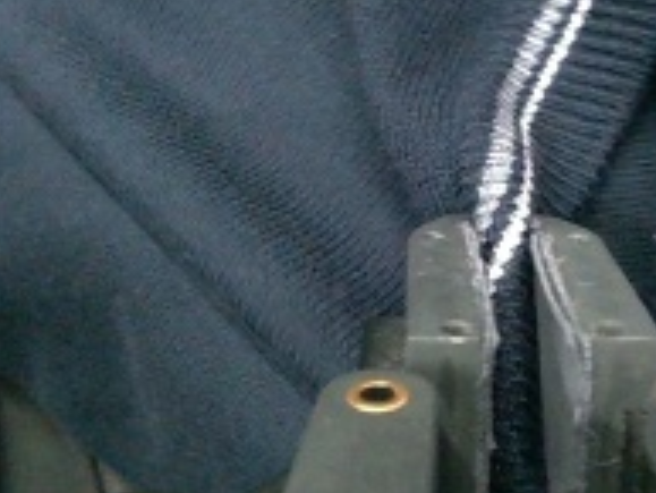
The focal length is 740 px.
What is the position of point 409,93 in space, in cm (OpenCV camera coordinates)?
(1.6, -2.9, 13.7)

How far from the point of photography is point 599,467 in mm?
76

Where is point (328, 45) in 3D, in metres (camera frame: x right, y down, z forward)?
(0.001, -0.044, 0.162)

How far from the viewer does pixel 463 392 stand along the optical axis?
0.08 metres

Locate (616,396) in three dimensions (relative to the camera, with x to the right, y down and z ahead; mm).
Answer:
(30, 16, 74)

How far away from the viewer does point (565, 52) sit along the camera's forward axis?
0.353 ft

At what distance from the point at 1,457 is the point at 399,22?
16.3 centimetres

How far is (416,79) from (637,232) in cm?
4.9

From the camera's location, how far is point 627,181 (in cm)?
11.7

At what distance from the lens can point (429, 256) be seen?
94 millimetres

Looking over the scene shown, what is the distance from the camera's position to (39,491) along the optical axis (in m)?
0.21

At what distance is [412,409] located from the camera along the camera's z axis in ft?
0.23

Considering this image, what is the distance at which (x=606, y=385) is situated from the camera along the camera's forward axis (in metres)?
0.07

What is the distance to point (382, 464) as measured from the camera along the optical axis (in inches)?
2.45
